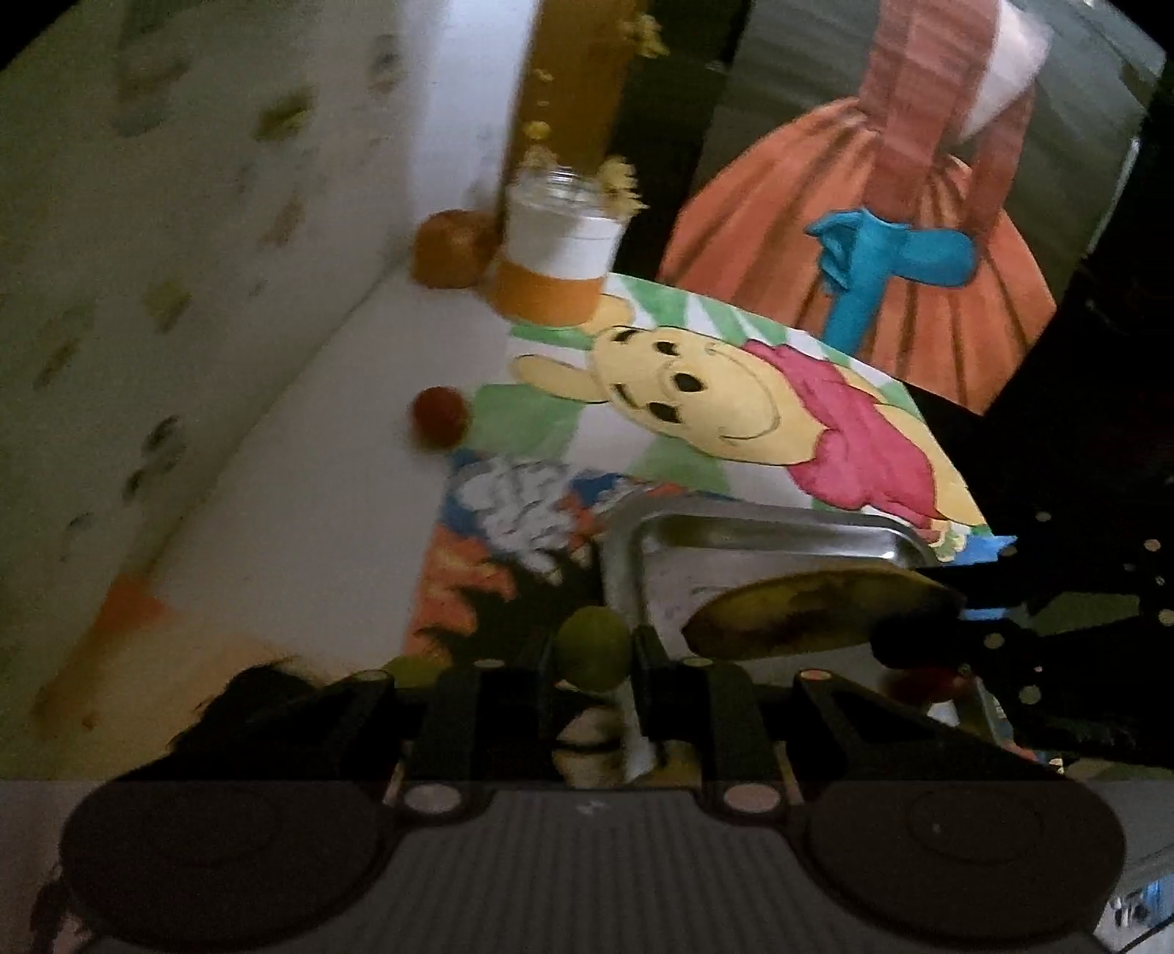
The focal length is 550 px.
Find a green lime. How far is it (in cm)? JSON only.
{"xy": [593, 646], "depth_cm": 13.8}
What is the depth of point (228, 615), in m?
0.185
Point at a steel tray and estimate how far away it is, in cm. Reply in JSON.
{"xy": [624, 547], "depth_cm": 24.7}
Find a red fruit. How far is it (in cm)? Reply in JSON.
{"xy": [439, 416], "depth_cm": 26.6}
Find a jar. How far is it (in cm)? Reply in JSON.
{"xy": [565, 243], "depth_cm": 32.9}
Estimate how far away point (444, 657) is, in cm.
20.2
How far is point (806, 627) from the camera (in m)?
0.200
